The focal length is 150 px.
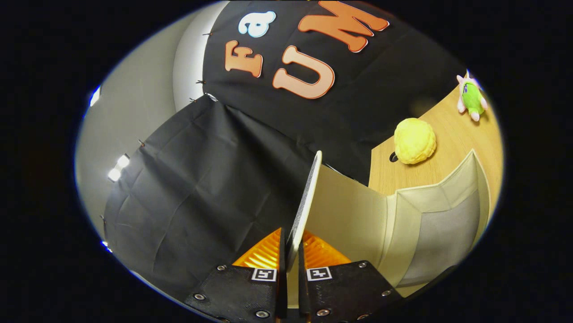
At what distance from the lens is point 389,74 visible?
1.243ft

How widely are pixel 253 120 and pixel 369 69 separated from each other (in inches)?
31.89

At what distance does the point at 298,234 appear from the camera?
0.110 m

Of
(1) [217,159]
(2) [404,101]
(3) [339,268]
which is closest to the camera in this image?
(3) [339,268]

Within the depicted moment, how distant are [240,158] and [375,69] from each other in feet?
2.801

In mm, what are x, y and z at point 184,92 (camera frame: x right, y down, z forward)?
(-1962, -1583, 1819)

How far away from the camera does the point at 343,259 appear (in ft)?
0.256

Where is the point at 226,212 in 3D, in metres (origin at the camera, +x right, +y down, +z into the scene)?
(-0.309, 0.251, 0.631)

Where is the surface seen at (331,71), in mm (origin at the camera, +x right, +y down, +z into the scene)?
(189, -499, 511)

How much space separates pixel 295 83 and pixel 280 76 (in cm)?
10.2

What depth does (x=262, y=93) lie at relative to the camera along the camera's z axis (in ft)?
2.602

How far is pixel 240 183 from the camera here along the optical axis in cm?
72.4

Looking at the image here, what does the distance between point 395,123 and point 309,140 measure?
0.549 meters

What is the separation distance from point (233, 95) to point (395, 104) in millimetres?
1031

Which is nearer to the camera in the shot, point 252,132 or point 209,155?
point 209,155

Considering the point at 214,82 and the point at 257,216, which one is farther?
the point at 214,82

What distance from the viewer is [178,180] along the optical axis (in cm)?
62.7

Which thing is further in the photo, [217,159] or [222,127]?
[222,127]

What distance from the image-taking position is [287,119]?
880 mm

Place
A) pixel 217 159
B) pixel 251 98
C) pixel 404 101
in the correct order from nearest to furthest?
pixel 404 101 → pixel 217 159 → pixel 251 98

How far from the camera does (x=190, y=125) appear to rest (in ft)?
2.746

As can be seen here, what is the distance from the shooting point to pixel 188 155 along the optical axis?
2.378ft

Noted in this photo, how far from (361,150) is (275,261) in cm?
86.3
